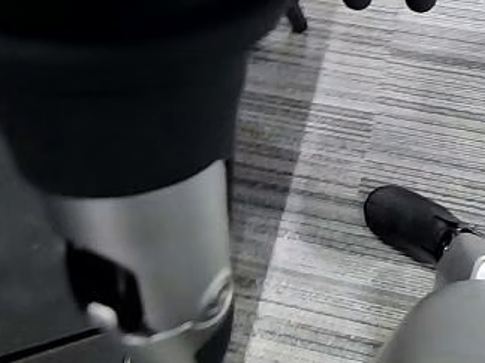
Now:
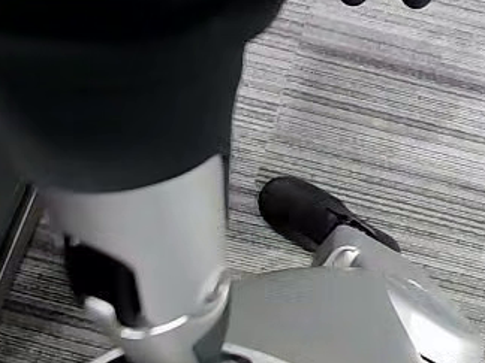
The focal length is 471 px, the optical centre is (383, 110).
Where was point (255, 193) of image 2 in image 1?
[359, 204]
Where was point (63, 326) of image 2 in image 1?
hidden
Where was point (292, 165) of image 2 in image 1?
[393, 173]
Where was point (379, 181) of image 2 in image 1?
[484, 186]
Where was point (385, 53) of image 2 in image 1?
[478, 52]
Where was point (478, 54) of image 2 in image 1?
out of view
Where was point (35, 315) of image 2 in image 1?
hidden
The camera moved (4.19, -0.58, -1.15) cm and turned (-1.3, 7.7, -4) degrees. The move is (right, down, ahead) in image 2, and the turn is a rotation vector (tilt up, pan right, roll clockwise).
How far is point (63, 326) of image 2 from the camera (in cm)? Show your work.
Same point in image 1: hidden, so can't triangulate
Estimated depth ≈ 51.3 cm
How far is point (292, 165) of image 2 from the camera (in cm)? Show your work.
Same point in image 1: (393, 173)
Lens distortion: small
Corrected for the turn = (393, 173) rotated by (1.3, -7.7, 4) degrees = (325, 161)
Disparity in x = 325 - 292 = 33 px
Pixels from centre = 325 - 383 = -58 px
Depth = (focal length × move right - pixels from centre × move ahead) / disparity = (471 × 4.19 - (-58) × (-1.15)) / 33 = (1973.49 - 66.7) / 33 = 1906.79 / 33 = 57.8 cm
